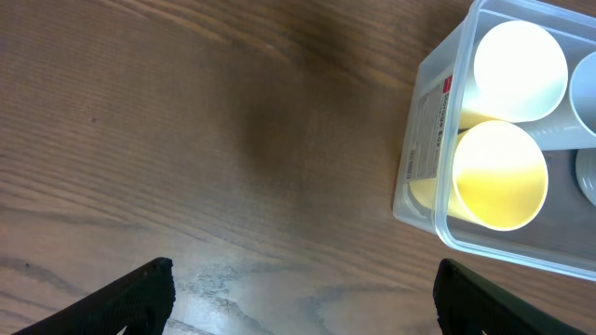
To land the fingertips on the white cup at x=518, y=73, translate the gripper 0.162 m right, 0.037 m up and 0.161 m forward.
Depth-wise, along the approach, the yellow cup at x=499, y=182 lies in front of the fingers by 0.140 m.
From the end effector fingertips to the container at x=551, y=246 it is 0.341 m.
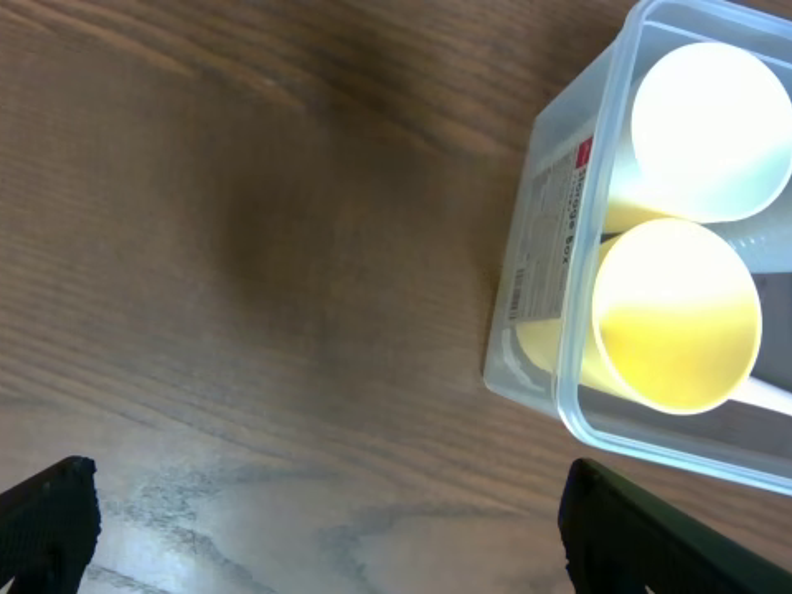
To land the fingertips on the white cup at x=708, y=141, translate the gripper 0.162 m right, 0.033 m up and 0.159 m forward.
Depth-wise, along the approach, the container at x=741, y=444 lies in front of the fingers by 0.169 m.
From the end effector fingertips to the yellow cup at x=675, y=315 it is 0.218 m.
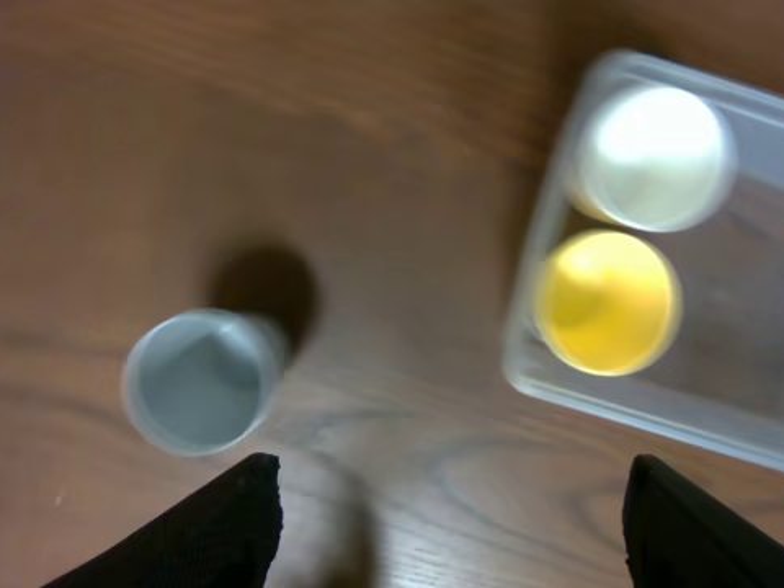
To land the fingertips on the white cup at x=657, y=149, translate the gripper 0.113 m right, 0.017 m up and 0.217 m forward.
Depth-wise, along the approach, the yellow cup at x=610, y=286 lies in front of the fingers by 0.214 m.
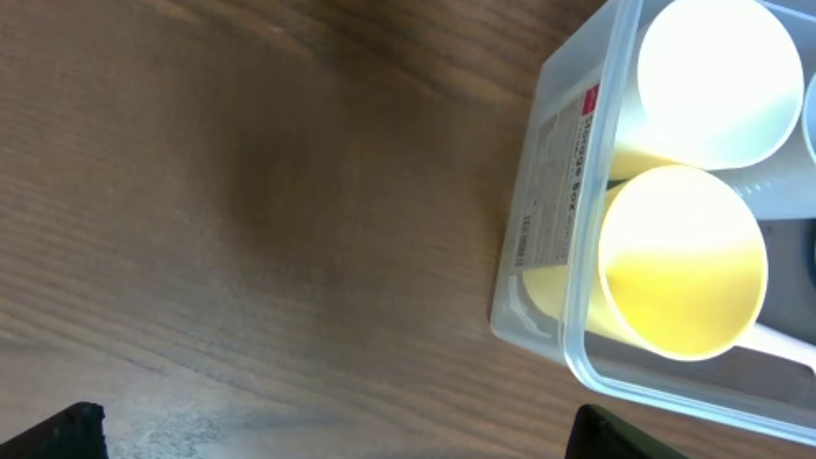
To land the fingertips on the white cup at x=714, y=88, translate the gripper 0.162 m right, 0.033 m up and 0.159 m forward.
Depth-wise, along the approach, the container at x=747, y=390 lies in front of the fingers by 0.169 m.
